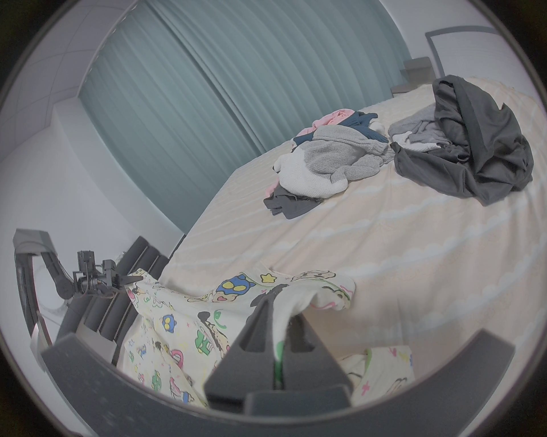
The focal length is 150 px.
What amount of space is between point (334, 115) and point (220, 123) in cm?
115.3

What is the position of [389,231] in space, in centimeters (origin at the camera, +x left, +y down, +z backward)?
(-15.7, 1.8, -16.9)

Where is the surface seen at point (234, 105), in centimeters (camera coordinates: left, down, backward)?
(31.8, -93.3, -101.8)

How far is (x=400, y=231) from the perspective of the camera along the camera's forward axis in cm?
15.9

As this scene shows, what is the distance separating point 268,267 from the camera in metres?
0.235

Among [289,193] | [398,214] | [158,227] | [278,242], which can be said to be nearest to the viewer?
[398,214]

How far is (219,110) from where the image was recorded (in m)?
1.066

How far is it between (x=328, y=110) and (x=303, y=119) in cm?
22.7

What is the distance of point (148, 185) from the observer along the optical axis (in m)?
1.519

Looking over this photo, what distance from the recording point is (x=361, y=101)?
92.9cm

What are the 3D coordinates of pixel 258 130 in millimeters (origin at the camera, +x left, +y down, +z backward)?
(131, -768, -1165)

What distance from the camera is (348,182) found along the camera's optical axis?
0.287 meters

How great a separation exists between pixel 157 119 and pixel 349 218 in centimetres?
183.7

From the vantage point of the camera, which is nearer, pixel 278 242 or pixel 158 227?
pixel 278 242

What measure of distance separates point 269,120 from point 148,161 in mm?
1458

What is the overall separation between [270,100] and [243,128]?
1.082 ft

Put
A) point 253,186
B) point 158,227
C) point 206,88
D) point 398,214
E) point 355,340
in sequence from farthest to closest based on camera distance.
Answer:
point 158,227 > point 206,88 > point 253,186 > point 398,214 > point 355,340

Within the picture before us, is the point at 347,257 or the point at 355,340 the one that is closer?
the point at 355,340

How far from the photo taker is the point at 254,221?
38.7 centimetres

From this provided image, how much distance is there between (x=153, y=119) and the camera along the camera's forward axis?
3.467 ft

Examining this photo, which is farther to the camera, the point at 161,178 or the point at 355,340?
the point at 161,178

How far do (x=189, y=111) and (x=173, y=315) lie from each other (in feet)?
5.109

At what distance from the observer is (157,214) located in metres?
1.697
